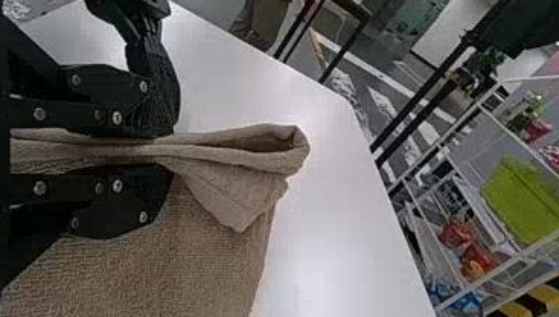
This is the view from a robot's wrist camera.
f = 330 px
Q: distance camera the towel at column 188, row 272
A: 262 millimetres.
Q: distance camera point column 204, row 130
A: 447 millimetres.
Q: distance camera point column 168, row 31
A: 604 millimetres.
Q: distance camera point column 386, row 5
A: 8389 millimetres.
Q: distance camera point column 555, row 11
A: 1588 millimetres.
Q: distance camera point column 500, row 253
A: 1629 millimetres.
